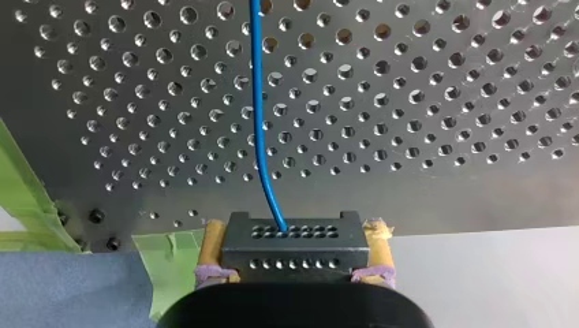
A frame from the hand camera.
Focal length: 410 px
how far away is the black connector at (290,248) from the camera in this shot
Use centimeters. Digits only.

10.1

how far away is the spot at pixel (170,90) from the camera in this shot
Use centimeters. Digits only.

24.4

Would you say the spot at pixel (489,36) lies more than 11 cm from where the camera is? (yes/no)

Yes

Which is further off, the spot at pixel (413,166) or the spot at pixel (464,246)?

spot at pixel (464,246)

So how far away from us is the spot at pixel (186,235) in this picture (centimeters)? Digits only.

32.0

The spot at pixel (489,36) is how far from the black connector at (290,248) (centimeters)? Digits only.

18.0

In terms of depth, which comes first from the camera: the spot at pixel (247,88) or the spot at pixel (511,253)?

spot at pixel (247,88)

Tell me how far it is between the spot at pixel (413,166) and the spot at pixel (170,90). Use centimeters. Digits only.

16.1

